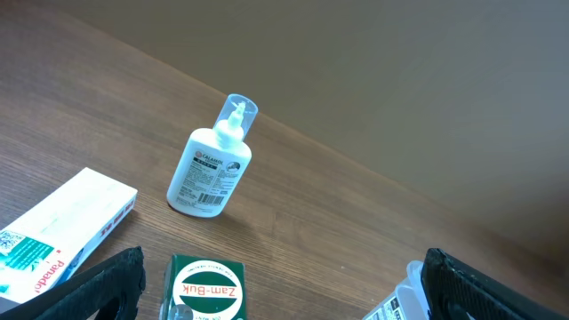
With respect to the fingers, the label near [212, 177] is located on the left.
To center the green Zam-Buk box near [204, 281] on the tool axis, the gripper moves seven centimetres left and twelve centimetres down.
Ignoring sideways offset, the green Zam-Buk box is ahead of the fingertips along the approach axis by ten centimetres.
The remaining forward travel before the fingers are even with the label near [212, 177] is eighteen centimetres.
